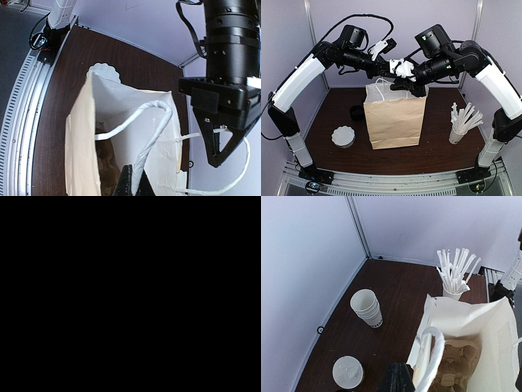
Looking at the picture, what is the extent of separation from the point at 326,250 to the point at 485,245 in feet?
2.520

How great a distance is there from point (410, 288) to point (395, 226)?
33.8cm

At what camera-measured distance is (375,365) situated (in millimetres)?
461

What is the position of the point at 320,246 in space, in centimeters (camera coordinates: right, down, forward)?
(-33.1, -22.8, 51.7)

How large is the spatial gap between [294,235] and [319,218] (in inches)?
5.77

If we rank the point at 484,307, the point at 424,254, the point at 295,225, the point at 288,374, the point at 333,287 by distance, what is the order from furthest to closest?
the point at 424,254, the point at 333,287, the point at 288,374, the point at 295,225, the point at 484,307

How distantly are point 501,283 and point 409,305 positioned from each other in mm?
391

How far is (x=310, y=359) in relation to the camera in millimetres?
498

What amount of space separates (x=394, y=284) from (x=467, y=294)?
0.352 metres

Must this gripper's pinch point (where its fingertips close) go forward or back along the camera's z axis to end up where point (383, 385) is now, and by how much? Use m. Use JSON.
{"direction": "back", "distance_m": 0.028}

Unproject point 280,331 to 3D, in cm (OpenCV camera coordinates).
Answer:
(-44.3, 13.0, 39.7)

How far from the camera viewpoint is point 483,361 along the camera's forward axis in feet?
0.657

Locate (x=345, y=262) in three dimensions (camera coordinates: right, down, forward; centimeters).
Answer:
(-27.0, -19.4, 70.5)

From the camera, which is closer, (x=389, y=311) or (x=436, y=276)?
(x=389, y=311)

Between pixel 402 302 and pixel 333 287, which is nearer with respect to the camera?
pixel 402 302

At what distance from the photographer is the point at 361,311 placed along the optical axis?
41.6cm

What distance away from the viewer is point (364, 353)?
493mm

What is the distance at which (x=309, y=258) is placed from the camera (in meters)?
0.482

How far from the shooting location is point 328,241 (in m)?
0.552

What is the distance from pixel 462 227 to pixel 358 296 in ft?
1.818

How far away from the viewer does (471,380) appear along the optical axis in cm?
22.1

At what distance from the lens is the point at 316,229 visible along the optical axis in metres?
0.472

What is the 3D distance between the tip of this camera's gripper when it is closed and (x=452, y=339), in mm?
186

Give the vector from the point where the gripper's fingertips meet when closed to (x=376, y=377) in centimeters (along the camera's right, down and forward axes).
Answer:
(-6.7, 23.0, 34.0)

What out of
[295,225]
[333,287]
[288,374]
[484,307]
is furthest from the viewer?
[333,287]

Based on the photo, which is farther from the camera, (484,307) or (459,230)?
(459,230)

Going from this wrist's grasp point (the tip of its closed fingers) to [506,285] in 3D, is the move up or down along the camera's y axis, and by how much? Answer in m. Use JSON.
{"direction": "up", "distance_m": 0.097}
